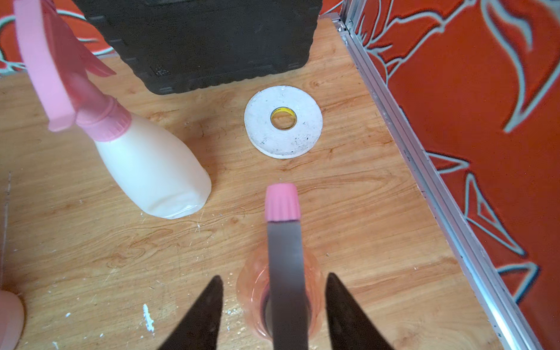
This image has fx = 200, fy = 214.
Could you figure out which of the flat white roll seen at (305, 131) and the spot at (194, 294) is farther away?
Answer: The flat white roll seen at (305, 131)
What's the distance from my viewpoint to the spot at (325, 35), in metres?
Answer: 0.394 metres
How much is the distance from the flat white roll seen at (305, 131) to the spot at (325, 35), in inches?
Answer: 8.7 inches
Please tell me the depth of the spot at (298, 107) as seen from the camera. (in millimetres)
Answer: 321 millimetres
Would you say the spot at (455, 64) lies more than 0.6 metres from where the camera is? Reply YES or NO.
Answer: NO
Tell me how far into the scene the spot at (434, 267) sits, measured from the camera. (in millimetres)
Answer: 254 millimetres
